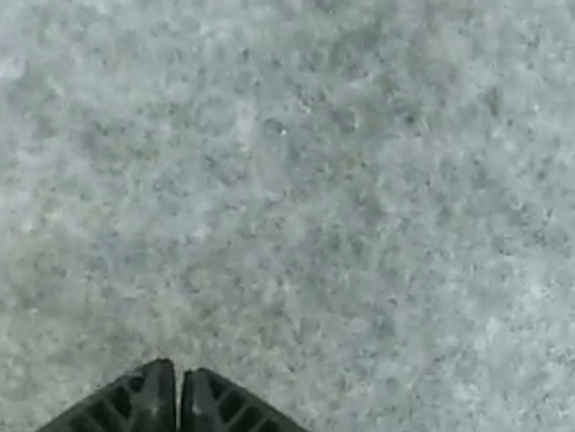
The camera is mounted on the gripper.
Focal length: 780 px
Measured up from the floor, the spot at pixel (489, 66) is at 0 centimetres.
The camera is 13 centimetres above the floor.
